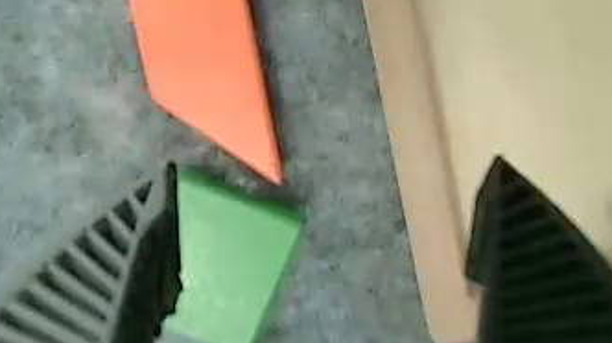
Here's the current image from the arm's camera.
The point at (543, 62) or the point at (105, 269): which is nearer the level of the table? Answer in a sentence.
The point at (543, 62) is lower.
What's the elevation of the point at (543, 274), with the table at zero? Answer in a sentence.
Its height is 0.09 m.
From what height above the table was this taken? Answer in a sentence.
The camera is at 0.19 m.
